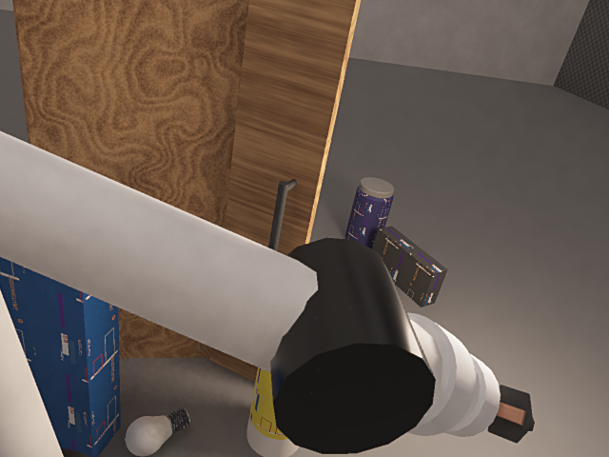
> what is distance of the box @ [409, 266] to the camera
I need it in m. Tell me briefly.
About 0.982 metres.
> depth from camera for the bulb @ [154, 431]
I need it in m. Tell me briefly.
Approximately 0.597 metres.
> Estimate the camera's range to the spot at pixel [341, 111]. I need it in m. Tell me briefly.
Depth: 2.053 metres.
> What's the as-the-crow-flies distance from the box @ [409, 266] to the jar @ [369, 210] in m? Tell me briefly.
0.160 metres or so.
